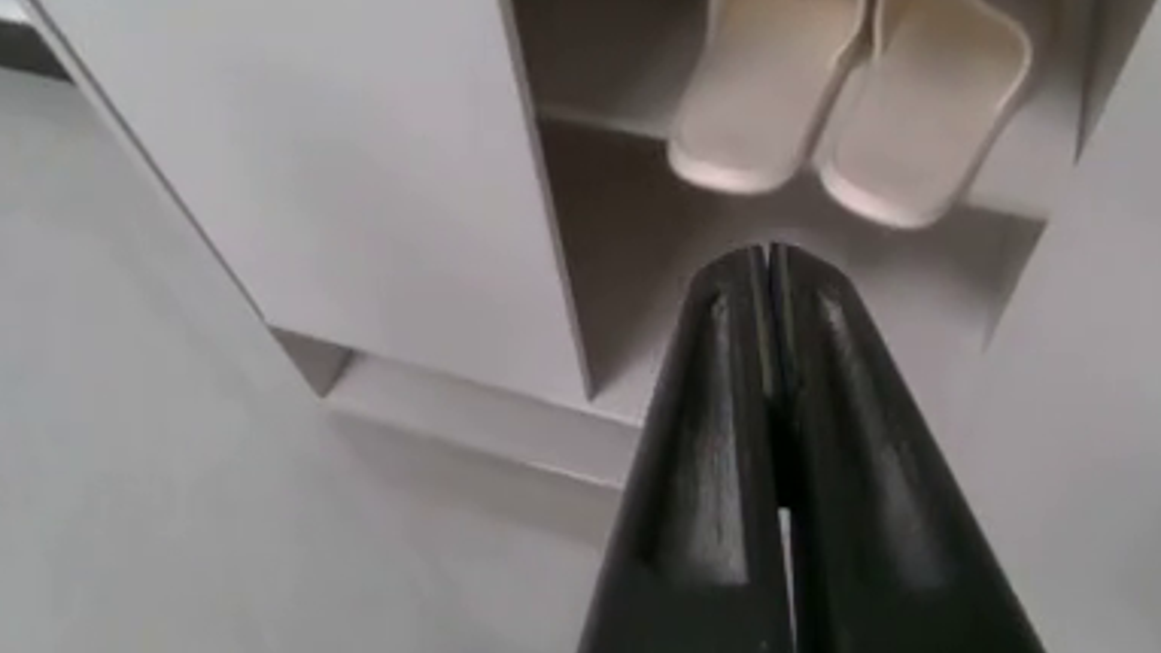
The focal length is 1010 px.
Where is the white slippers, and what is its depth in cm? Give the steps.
Pixel: (922, 89)
Edge pixels: (709, 30), (1025, 93)
Size in pixels = √((1025 − 709)² + (93 − 30)²) = 322 px
Actual size ≈ 18.1 cm
Distance = focal length × actual size ÷ size in pixels = 1010 × 18.1 ÷ 322 = 56.8 cm
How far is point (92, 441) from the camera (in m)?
0.902
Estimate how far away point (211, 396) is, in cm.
92.2
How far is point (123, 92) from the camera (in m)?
0.547
